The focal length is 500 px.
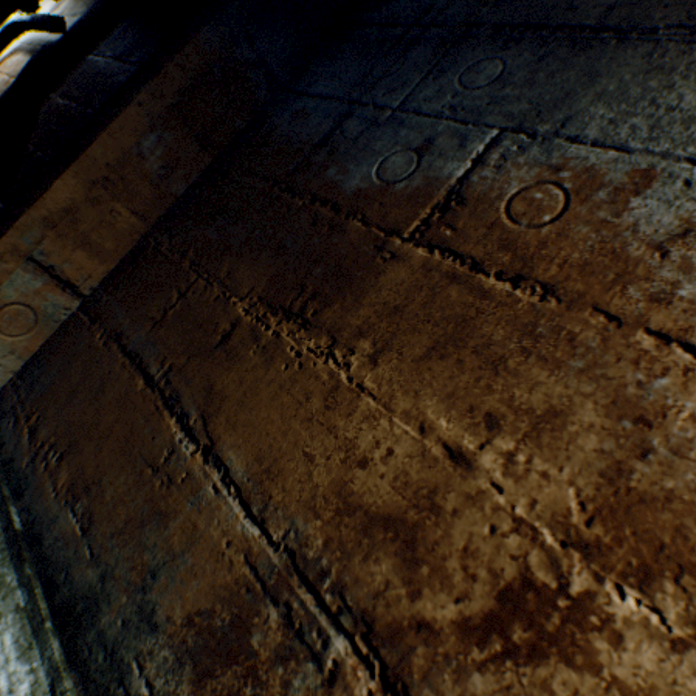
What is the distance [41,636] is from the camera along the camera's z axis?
3.11 feet

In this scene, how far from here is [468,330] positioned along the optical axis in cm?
93

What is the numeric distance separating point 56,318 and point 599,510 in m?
1.53

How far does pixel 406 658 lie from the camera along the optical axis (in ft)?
2.33

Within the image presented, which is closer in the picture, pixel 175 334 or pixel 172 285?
pixel 175 334

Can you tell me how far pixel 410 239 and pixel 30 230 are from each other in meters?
1.05

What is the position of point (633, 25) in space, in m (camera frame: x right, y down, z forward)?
(0.62, -0.71, 1.13)

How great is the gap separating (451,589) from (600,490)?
25 centimetres

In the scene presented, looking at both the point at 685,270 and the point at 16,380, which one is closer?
the point at 685,270

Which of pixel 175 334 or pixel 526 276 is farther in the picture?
pixel 175 334

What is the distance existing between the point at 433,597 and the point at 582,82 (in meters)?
1.08

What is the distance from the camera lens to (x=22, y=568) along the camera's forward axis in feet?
3.46

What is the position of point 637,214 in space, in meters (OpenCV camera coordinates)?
(0.50, -0.23, 0.91)

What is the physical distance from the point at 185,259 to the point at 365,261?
60cm

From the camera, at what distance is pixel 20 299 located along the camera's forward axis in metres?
1.41

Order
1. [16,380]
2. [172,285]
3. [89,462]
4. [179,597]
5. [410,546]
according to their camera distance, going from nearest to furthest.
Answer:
[410,546], [179,597], [89,462], [172,285], [16,380]

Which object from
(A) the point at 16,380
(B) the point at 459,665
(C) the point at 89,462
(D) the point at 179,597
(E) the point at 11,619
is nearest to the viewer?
(B) the point at 459,665

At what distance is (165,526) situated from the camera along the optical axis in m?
0.98

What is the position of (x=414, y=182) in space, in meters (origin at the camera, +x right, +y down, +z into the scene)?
(0.15, -0.39, 1.17)

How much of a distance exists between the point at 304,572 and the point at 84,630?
1.61 feet

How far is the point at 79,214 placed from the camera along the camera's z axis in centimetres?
141

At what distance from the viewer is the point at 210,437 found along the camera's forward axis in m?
1.05

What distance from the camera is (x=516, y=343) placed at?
34.5 inches
